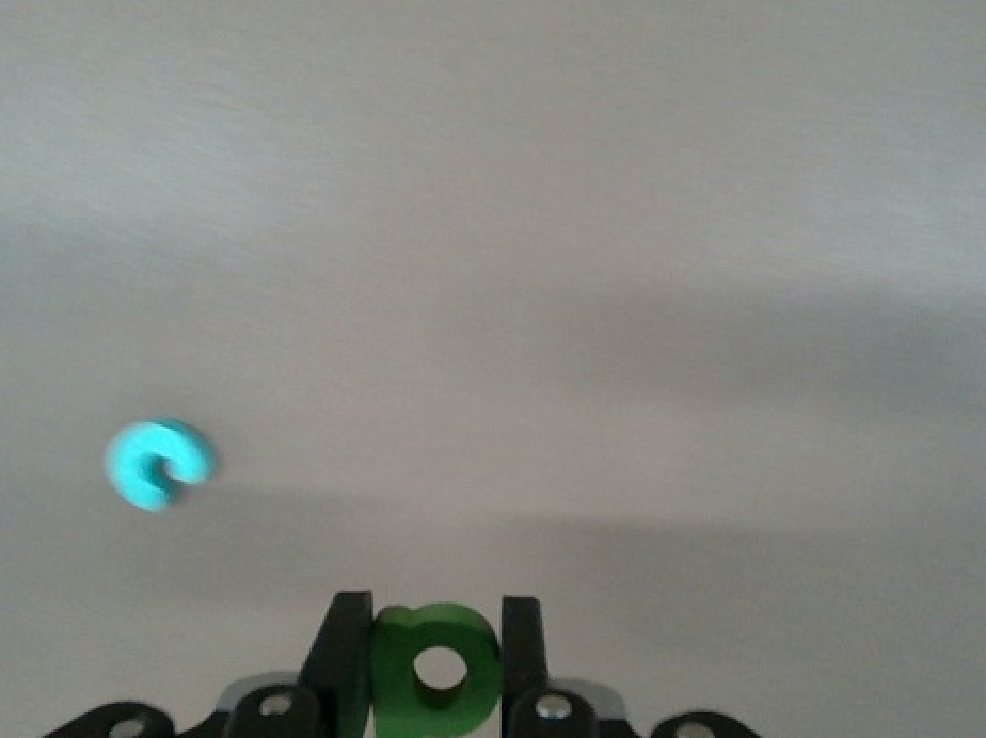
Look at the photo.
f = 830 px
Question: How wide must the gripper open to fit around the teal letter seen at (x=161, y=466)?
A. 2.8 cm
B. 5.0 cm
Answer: A. 2.8 cm

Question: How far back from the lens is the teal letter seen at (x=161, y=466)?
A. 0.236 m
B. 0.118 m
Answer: A. 0.236 m

